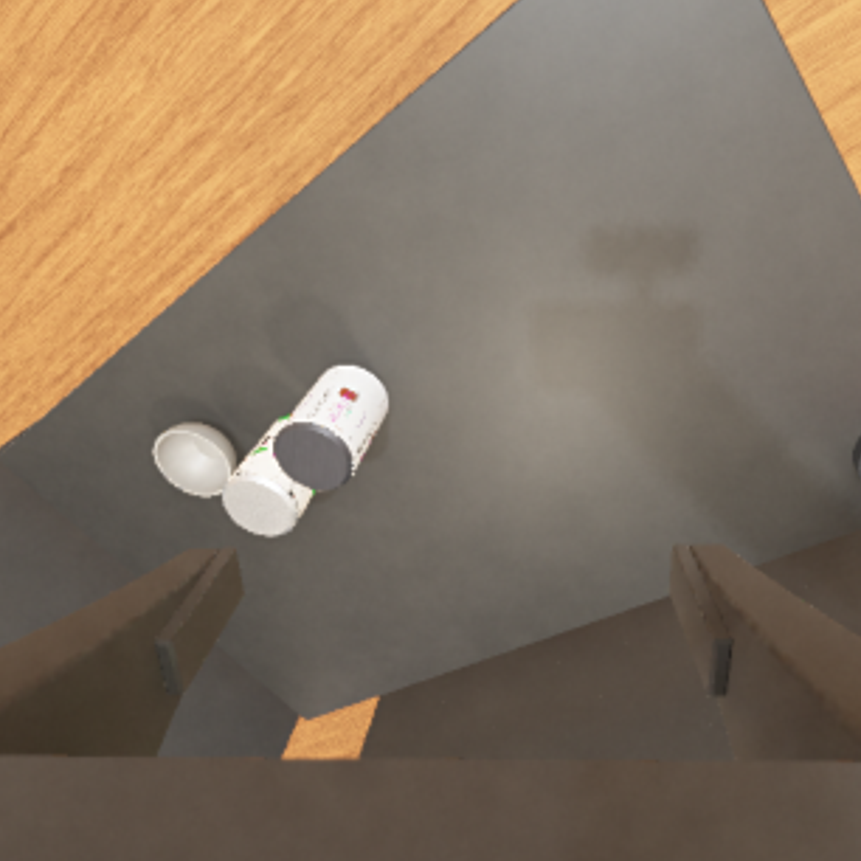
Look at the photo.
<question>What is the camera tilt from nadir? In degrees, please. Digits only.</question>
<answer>37</answer>
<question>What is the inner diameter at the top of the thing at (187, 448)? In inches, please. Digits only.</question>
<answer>3</answer>
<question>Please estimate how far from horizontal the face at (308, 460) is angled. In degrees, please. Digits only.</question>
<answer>0</answer>
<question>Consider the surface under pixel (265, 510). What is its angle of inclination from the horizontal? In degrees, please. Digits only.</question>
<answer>0</answer>
